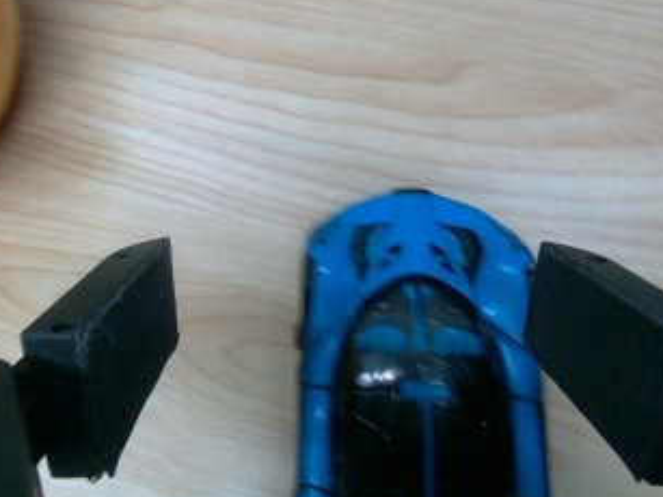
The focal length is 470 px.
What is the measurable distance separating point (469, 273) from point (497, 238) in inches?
0.58

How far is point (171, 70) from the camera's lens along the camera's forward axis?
0.188 metres

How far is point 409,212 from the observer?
0.144 metres

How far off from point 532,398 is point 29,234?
0.176 metres

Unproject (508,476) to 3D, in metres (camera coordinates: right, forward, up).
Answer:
(0.043, 0.118, -0.056)

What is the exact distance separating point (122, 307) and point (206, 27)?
0.523 feet

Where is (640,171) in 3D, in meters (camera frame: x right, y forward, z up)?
(0.106, 0.167, 0.026)

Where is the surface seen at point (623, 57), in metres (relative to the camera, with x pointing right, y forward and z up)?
(0.109, 0.182, 0.072)

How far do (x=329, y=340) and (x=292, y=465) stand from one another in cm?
4.4

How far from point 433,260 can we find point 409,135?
2.36 inches

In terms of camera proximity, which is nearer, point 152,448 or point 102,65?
point 152,448

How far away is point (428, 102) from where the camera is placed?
7.04 inches

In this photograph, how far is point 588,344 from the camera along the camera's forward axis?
84mm

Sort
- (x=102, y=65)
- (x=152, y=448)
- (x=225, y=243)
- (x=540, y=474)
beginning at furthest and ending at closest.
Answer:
(x=102, y=65) → (x=225, y=243) → (x=152, y=448) → (x=540, y=474)

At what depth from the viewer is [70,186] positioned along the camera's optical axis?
173 millimetres

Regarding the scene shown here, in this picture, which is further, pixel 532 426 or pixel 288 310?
pixel 288 310

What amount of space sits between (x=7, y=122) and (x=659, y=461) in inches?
9.01

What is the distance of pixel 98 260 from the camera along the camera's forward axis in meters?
0.164

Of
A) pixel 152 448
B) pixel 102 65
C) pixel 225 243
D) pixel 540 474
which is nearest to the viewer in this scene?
pixel 540 474

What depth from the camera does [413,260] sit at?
13.5 centimetres

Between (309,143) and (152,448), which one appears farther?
(309,143)

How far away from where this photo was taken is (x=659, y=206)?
0.535 ft

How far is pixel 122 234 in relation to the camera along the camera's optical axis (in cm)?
16.7
